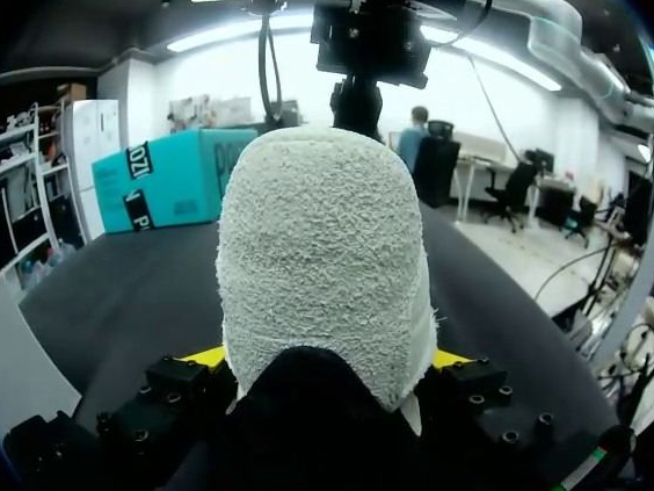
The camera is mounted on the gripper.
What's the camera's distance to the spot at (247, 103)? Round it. 2.4 metres
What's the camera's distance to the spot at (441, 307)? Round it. 0.2 metres
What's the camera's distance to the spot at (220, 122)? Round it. 2.5 metres
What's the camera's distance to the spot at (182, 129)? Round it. 2.7 metres
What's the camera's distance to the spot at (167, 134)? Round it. 2.7 metres
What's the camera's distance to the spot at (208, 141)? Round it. 0.3 metres
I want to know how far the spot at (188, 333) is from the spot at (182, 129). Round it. 3.6 metres
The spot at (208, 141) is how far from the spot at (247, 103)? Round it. 2.7 metres
